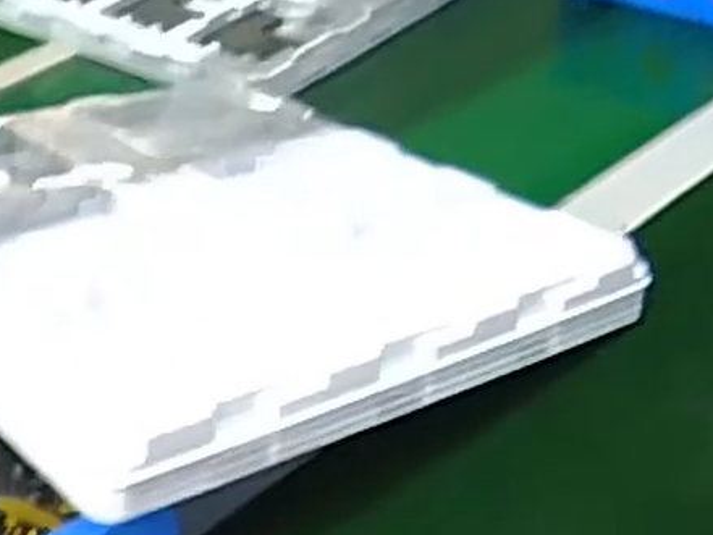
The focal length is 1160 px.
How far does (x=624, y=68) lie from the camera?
0.96 metres

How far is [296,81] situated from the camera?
0.78m

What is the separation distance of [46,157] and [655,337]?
0.32 metres

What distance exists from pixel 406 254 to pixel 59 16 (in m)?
0.48

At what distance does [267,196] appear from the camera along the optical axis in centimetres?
58.5

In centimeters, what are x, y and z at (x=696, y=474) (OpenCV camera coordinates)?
(13.0, 8.0, 46.7)

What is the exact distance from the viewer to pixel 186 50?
83.5cm

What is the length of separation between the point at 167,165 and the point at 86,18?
1.073 ft

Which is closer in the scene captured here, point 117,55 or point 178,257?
point 178,257

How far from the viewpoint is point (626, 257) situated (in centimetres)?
52.8

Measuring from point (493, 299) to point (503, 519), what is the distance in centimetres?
9.0

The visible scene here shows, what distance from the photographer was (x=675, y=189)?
636 millimetres

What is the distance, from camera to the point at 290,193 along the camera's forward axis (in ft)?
1.95

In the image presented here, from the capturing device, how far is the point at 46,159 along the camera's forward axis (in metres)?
0.59

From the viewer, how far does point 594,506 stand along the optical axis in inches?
18.20

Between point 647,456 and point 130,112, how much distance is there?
14.39 inches

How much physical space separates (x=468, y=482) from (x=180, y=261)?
15.8 centimetres

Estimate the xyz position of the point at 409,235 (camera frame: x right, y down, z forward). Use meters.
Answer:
(0.024, -0.015, 0.556)

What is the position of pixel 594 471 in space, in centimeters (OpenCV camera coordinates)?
(9.4, 8.2, 47.7)
